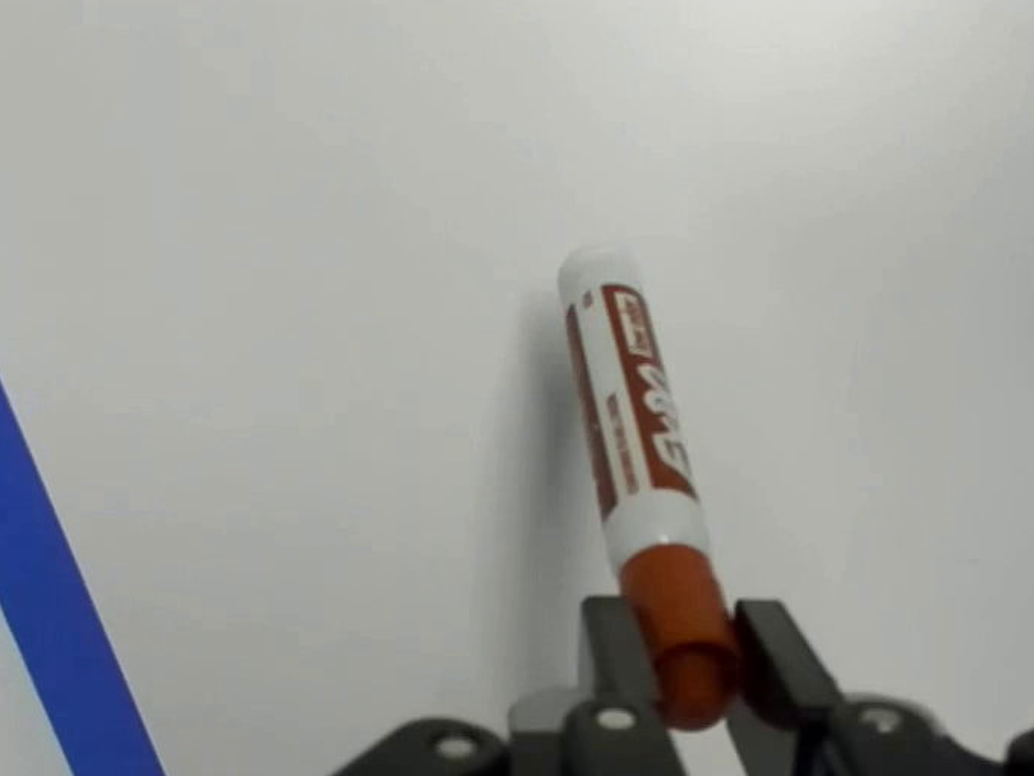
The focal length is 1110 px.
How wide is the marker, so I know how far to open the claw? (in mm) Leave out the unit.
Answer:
16
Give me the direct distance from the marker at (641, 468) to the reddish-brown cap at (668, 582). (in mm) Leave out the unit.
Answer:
28
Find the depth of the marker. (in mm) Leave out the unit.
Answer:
193
